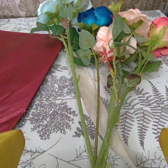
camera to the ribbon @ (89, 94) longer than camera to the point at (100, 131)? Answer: yes
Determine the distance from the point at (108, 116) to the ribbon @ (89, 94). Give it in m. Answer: That's roughly 0.053 m.
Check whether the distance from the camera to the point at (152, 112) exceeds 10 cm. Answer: yes
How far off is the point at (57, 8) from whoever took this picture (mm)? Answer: Approximately 300 mm.
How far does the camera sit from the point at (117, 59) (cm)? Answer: It's roughly 19.8 cm from the lens.
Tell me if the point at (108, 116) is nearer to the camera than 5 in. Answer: no
